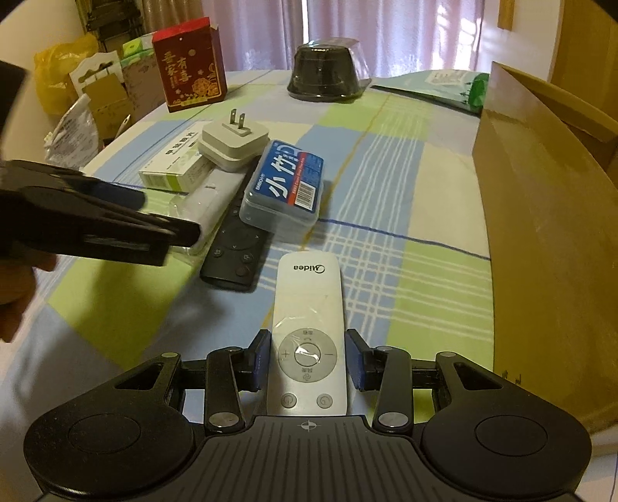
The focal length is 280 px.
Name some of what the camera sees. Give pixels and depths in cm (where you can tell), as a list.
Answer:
- white remote (308, 332): 14.5 cm
- black remote (236, 247): 20.5 cm
- clear plastic case (284, 189)

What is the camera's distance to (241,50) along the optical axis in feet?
3.910

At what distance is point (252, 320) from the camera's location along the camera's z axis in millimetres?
181

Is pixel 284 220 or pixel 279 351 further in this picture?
pixel 284 220

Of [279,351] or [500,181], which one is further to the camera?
[500,181]

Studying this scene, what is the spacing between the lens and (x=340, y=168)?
0.280 m

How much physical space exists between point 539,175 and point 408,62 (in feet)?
4.351

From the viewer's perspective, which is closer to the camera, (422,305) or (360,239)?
(422,305)

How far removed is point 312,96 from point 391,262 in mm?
329

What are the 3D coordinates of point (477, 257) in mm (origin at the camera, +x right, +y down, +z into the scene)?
(135, -8, 203)

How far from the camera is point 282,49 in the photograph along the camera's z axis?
1.154 m

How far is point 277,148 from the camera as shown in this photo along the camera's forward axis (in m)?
0.227

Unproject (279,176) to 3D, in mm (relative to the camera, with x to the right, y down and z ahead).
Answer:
(-21, -68, 208)

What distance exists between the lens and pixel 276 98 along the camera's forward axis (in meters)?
0.422

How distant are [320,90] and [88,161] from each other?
3.191 ft

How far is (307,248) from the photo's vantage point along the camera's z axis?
217 mm

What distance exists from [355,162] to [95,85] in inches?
46.03

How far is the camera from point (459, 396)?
0.060 meters
